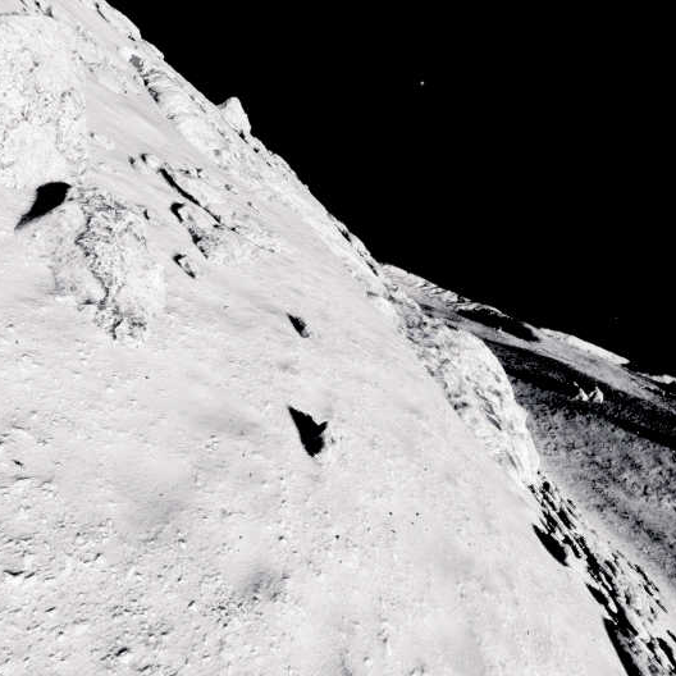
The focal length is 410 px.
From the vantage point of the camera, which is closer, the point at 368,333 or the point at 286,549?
the point at 286,549

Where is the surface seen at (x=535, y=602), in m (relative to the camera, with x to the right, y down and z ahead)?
(3.58, 4.81, 7.47)

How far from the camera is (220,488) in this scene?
14.6 feet

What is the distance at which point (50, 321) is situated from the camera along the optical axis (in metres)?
4.65

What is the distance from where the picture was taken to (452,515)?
7565 mm

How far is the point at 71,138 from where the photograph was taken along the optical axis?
6794mm

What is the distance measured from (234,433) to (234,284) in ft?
14.6

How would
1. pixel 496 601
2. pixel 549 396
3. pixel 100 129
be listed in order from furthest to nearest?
pixel 549 396
pixel 100 129
pixel 496 601

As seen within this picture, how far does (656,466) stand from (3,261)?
72738 mm

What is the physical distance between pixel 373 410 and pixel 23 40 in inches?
336

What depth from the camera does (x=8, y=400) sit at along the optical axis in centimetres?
364

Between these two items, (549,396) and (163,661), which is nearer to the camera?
(163,661)

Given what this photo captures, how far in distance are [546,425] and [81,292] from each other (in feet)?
215

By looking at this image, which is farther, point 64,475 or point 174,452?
point 174,452

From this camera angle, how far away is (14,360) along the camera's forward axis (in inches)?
157

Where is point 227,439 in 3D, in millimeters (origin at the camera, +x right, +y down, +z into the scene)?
(-1416, 1303, 5127)

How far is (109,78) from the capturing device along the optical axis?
45.8 ft

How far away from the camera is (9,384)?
12.3ft

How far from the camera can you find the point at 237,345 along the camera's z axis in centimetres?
708

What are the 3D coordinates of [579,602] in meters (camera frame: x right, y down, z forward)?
(5.35, 5.89, 9.19)

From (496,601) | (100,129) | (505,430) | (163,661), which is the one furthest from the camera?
(505,430)

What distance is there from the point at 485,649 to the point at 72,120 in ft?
33.1

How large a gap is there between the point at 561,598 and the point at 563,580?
1.10m
